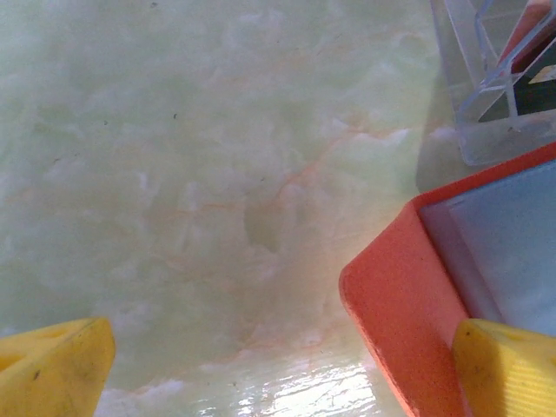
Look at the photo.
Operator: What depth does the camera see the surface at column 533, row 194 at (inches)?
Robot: 3.9 inches, roughly.
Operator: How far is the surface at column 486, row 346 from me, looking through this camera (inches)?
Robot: Estimated at 3.2 inches.
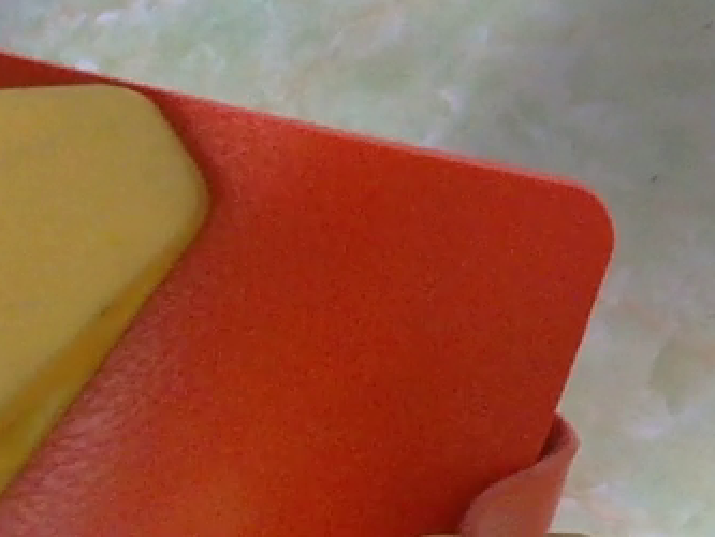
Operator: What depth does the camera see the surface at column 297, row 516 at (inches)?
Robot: 3.6 inches, roughly.
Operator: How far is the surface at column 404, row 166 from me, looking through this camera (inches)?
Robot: Estimated at 3.2 inches.
